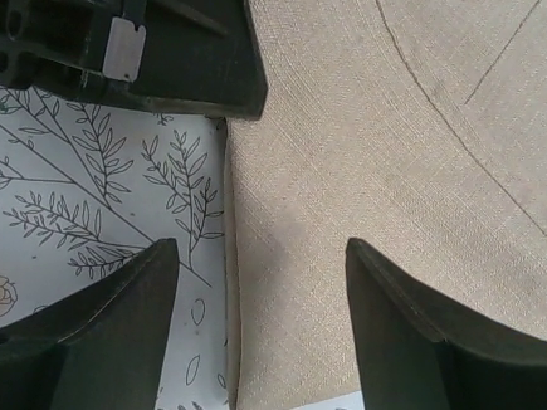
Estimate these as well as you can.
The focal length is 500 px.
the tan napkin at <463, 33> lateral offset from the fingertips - 0.085 m right
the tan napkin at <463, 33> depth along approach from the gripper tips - 0.101 m
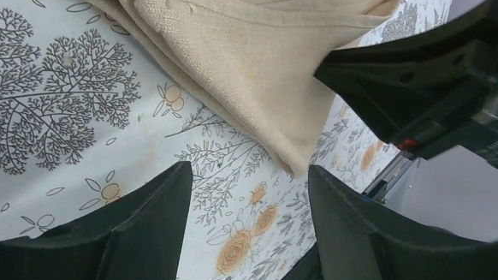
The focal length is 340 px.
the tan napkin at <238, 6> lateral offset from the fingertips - 0.006 m left
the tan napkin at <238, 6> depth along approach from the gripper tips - 0.079 m
